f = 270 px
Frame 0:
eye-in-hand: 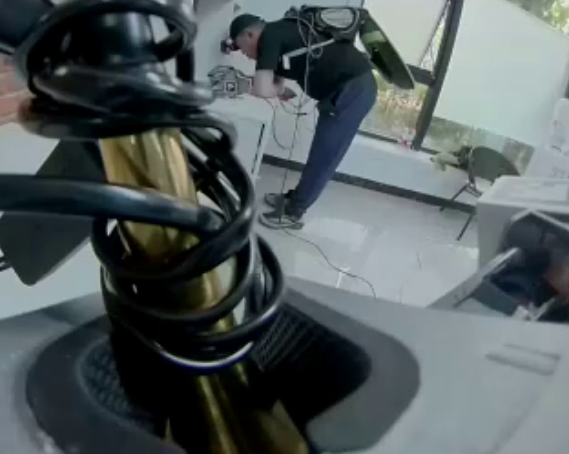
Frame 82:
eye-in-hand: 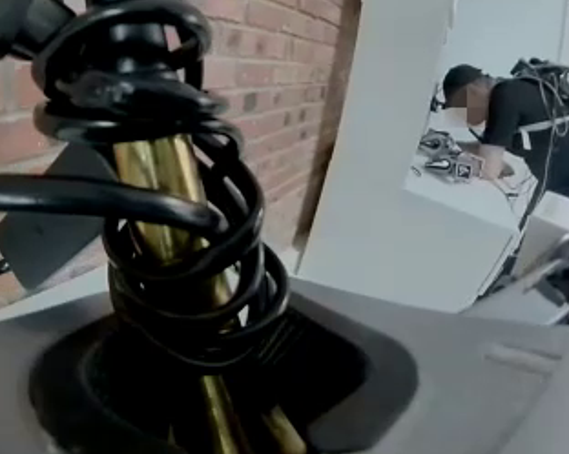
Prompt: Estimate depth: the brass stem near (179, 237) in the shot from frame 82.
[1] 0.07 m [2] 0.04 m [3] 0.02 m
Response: 1

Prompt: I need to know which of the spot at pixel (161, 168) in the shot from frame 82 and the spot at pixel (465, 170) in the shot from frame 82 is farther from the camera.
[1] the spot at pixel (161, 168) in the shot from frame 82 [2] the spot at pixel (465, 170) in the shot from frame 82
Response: 2

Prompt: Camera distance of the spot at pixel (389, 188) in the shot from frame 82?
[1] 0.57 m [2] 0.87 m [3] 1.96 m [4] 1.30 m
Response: 2

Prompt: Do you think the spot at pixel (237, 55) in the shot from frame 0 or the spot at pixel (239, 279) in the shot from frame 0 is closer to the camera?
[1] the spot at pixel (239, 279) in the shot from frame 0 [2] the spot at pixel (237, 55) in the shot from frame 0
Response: 1

